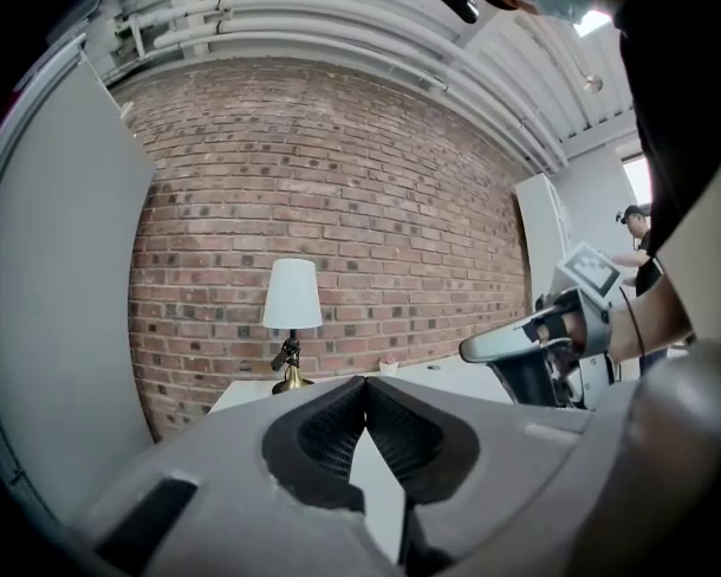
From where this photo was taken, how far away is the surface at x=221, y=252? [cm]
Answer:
51.2
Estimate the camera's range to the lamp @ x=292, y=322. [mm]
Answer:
406
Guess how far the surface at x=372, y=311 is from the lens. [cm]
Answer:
66.9
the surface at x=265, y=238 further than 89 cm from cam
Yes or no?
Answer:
No
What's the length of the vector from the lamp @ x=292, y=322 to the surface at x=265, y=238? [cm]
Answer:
34.0
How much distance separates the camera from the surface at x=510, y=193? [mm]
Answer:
1129
